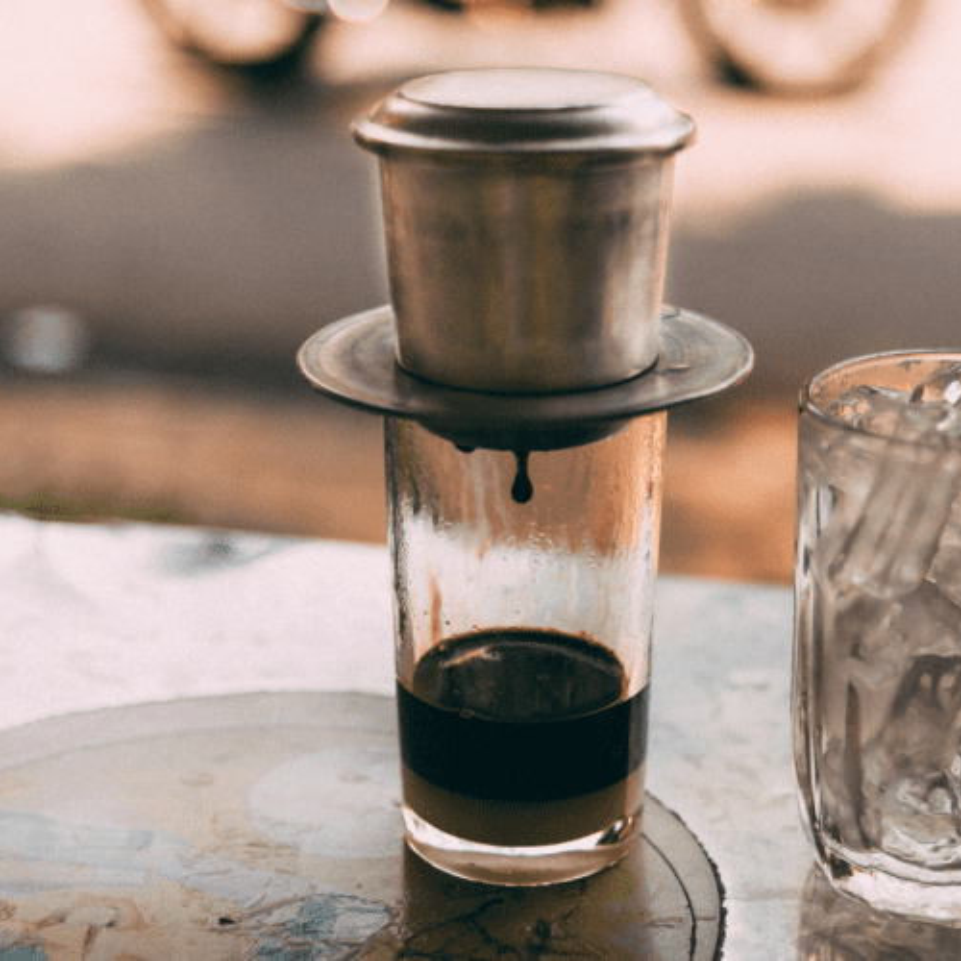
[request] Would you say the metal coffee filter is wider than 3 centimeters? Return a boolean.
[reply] true
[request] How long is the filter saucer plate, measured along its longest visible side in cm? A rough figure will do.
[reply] 9 centimeters
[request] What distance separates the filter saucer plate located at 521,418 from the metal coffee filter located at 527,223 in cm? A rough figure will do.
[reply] 4 centimeters
